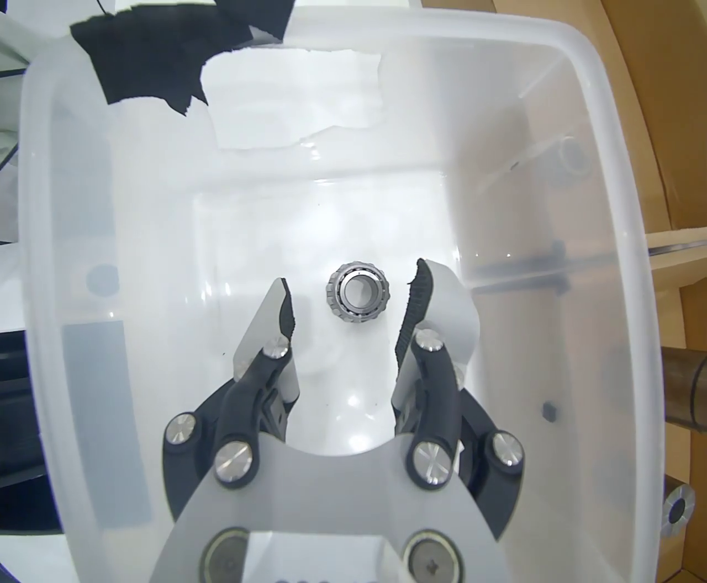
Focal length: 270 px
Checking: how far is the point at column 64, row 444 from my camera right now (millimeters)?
68 millimeters.

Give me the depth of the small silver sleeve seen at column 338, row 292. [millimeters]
154 millimeters.

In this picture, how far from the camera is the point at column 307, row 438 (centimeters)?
16.1 centimeters.

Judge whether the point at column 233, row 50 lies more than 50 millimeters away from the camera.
Yes.

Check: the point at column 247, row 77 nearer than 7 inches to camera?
Yes.

